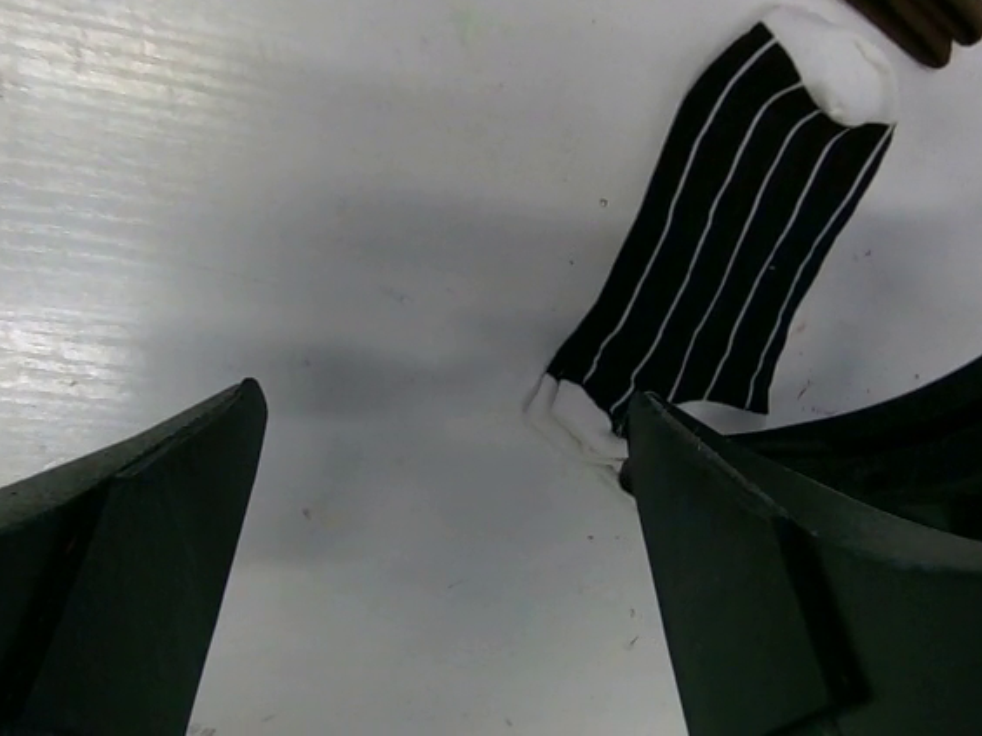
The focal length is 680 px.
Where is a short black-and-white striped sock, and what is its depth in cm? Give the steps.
Position in the image: (780, 131)
Edges: (621, 458), (841, 29)
Span in pixels = sqrt((841 - 621)**2 + (458 - 29)**2) = 482 px
Real span ~ 17.7 cm
Distance from the camera = focal length * real span / span in pixels = 680 * 17.7 / 482 = 25.0 cm
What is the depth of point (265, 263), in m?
0.202
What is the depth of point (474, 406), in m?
0.233
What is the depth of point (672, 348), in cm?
25.0
